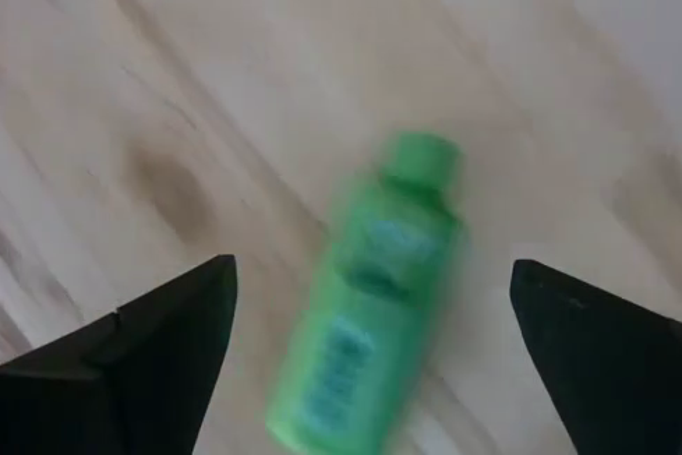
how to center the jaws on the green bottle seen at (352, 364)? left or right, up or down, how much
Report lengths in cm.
left: 1 cm / down: 3 cm
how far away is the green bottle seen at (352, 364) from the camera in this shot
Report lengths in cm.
roughly 13 cm
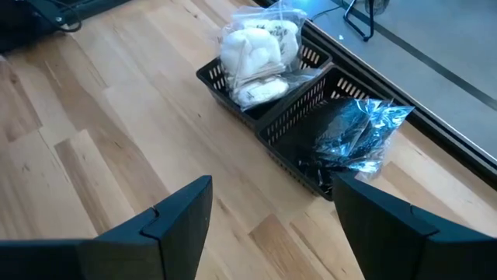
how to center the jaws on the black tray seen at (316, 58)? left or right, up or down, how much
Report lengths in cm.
right: 8 cm / up: 4 cm
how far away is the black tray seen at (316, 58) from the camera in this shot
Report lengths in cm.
roughly 36 cm
